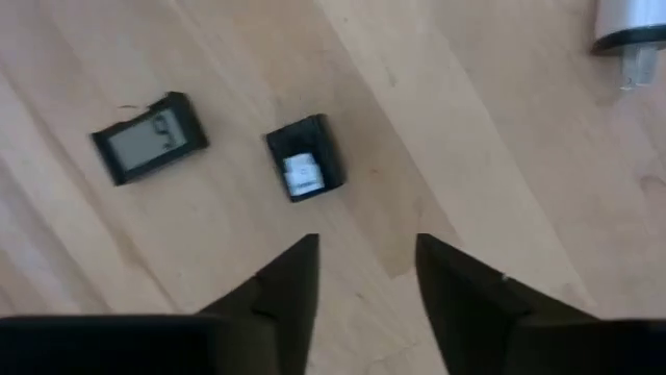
### Depth check: which is nearer the camera, the white label @ (302, 161) or the grey display @ (146, 141)?
The closer one is the white label.

### Depth reading at pixel (519, 71), in inches?
Roughly 6.9 inches from the viewpoint.

### Let me check the distance from the grey display @ (146, 141) to pixel (467, 106). (Unit: inches)
Approximately 7.3 inches.

### How far does pixel (122, 277) lie from the point of view of this shot, in inches?
It's 9.3 inches away.

### depth from camera for pixel (568, 133)
(Unit: inches)
Close to 7.0 inches.

### Which is farther away in this picture, pixel (290, 279) or pixel (77, 251)?
The more distant is pixel (77, 251).

### How much distance separates the camera from pixel (467, 106), in inches?
Pixel (467, 106) sits about 7.2 inches away.

### how far away is pixel (198, 234) from the camera in this shot
(Unit: inches)
Around 8.7 inches.

